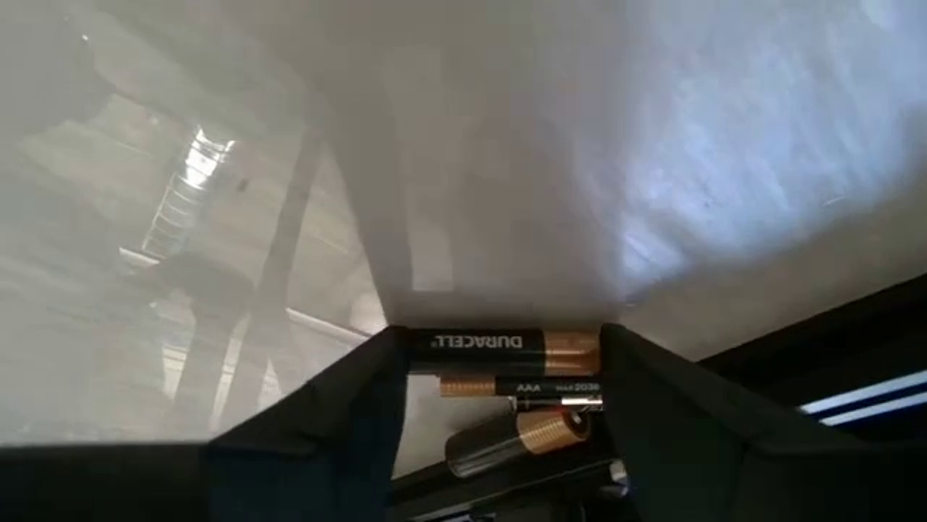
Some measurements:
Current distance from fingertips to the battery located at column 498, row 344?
Right now, the battery located at column 498, row 344 is 0.004 metres from the gripper tips.
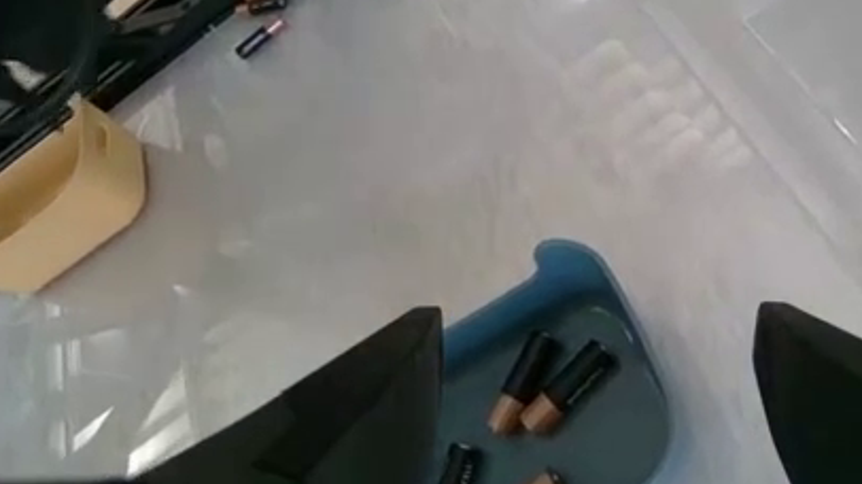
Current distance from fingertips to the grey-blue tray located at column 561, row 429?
Right now, the grey-blue tray located at column 561, row 429 is 0.212 metres from the gripper tips.
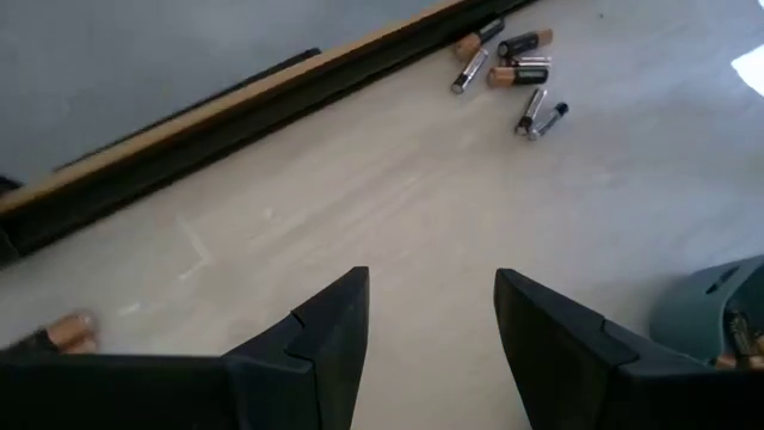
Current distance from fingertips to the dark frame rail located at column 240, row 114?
Right now, the dark frame rail located at column 240, row 114 is 0.195 metres from the gripper tips.
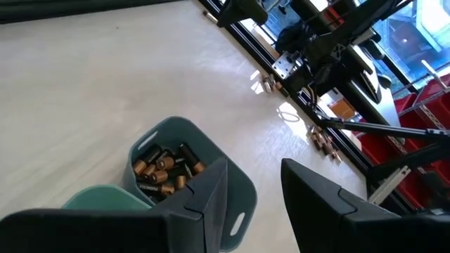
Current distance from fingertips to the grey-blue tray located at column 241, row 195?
Right now, the grey-blue tray located at column 241, row 195 is 0.204 metres from the gripper tips.
